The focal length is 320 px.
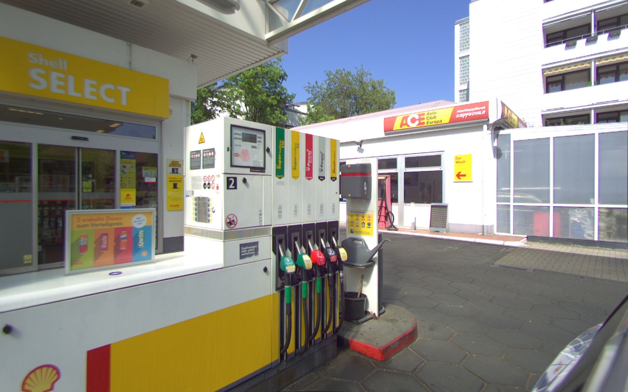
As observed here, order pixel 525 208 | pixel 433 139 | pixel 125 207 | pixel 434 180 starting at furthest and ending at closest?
1. pixel 434 180
2. pixel 433 139
3. pixel 525 208
4. pixel 125 207

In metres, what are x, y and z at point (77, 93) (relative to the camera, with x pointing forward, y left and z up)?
(5.71, 4.09, 1.68)

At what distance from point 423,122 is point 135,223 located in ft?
37.8

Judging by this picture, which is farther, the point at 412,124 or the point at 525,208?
the point at 412,124

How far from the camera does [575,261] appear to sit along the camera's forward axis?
23.4 ft

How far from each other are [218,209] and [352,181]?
13465mm

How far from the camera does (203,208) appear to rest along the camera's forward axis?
2273 mm

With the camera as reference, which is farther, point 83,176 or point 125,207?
point 83,176

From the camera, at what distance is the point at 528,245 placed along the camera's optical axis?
913 centimetres

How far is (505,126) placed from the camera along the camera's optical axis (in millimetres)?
11351

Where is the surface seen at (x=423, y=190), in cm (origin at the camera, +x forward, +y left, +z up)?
(1708, -597, 9)

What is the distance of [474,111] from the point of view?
10.7 metres

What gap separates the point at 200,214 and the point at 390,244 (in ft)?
25.6

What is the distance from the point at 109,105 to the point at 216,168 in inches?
204

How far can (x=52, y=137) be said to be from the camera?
571 centimetres

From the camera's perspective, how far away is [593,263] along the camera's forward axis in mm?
6980

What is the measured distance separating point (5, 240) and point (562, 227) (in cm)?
1349

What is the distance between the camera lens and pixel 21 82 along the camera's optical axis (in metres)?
5.15

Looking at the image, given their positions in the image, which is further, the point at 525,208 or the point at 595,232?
the point at 525,208

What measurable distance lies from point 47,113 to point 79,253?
290cm

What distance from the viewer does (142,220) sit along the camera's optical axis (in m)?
1.98

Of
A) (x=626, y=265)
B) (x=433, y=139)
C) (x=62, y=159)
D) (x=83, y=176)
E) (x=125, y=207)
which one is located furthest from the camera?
(x=433, y=139)

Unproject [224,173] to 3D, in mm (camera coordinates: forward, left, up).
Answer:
(2122, 560, 115)
